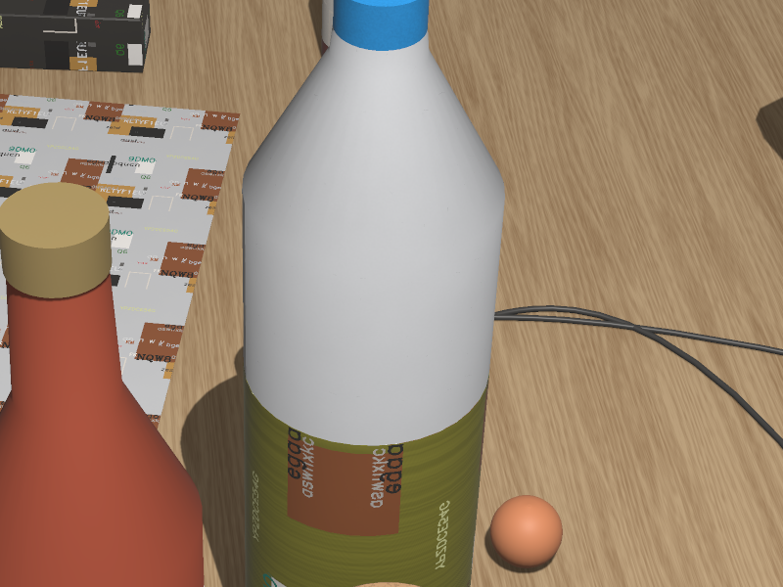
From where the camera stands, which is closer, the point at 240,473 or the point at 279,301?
the point at 279,301

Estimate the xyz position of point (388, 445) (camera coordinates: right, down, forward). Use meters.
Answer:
(-0.001, 0.052, 0.709)

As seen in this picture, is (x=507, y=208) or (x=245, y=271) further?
(x=507, y=208)

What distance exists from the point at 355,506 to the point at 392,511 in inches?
0.53

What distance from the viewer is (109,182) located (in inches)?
42.63

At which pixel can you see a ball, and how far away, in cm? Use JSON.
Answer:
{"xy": [526, 531], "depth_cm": 85.9}

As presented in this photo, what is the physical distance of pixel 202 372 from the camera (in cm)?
96.9

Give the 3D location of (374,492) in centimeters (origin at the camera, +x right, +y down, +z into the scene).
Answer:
(-0.6, 6.9, 72.2)

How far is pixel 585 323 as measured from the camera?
1.00 metres

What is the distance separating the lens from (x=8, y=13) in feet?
3.75

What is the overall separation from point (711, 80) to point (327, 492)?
53.6 cm

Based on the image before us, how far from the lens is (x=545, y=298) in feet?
3.35

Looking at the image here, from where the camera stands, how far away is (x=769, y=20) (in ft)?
4.05

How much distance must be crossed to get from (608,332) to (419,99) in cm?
37.1

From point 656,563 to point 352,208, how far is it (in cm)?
29.6

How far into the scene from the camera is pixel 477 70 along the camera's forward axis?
118.0cm

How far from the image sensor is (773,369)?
0.99m

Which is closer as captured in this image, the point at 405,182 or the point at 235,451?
the point at 405,182
